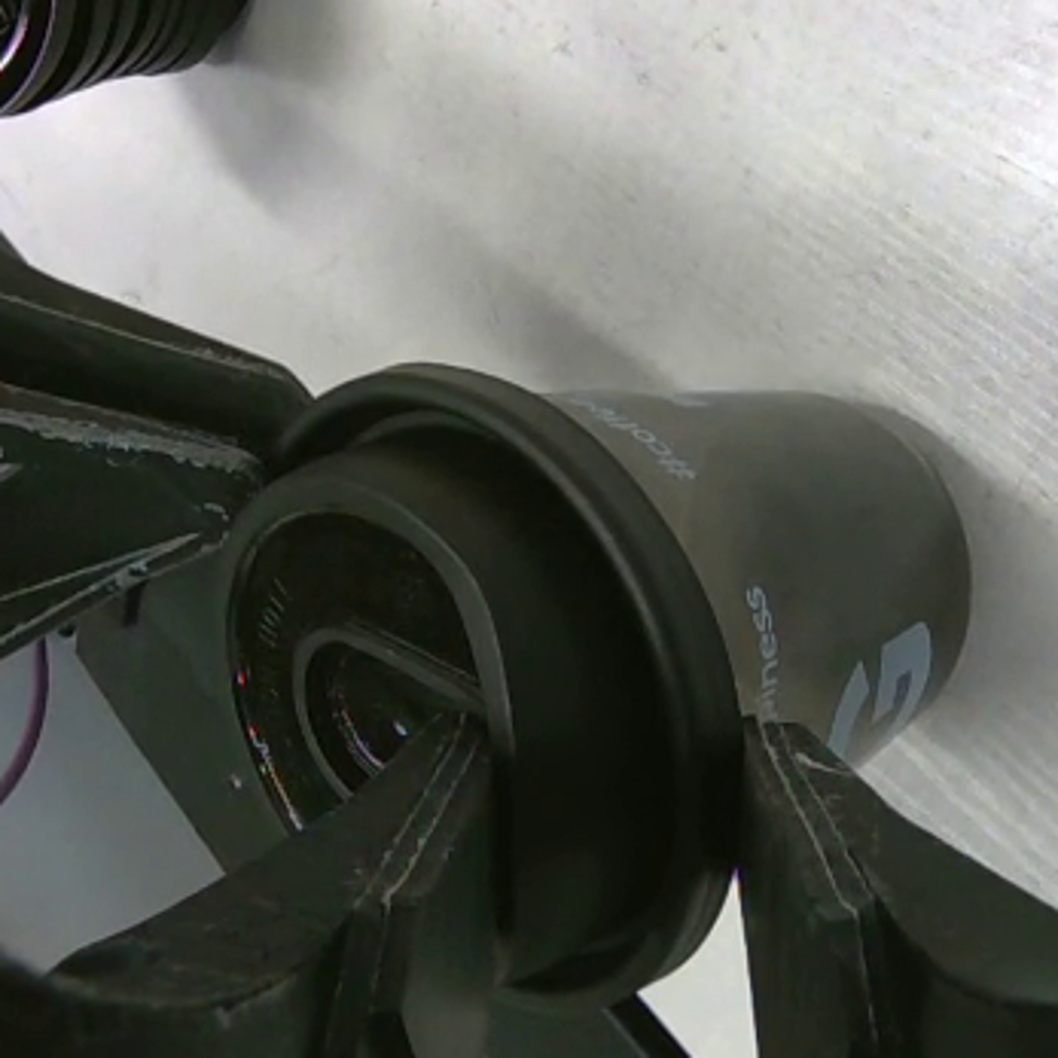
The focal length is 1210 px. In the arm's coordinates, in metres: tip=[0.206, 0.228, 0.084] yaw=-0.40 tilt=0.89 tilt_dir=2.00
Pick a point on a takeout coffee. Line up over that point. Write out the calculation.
Takeout coffee: pixel (836, 586)
Where the gripper would land: (910, 561)
Gap right in the picture ~ 0.007 m, after correcting for the viewing angle (in raw pixels, the point is left of the landing spot)
Gap up in the picture ~ 0.006 m, after correcting for the viewing angle (in raw pixels, the point is below the landing spot)
Picture right, in the arm's axes = (cos(yaw), sin(yaw)) = (cos(-0.40), sin(-0.40)) = (0.921, -0.389)
Picture up, in the arm's axes = (-sin(yaw), cos(yaw)) = (0.389, 0.921)
Move = gap right * picture right + gap up * picture up = 0.007 * (0.921, -0.389) + 0.006 * (0.389, 0.921) = (0.009, 0.003) m
Target = tip + move = (0.206, 0.228) + (0.009, 0.003) = (0.215, 0.231) m
Distance to move = sqrt(0.009**2 + 0.003**2) = 0.009 m
Lined up already (within 0.02 m)? 0.009 < 0.02, so yes
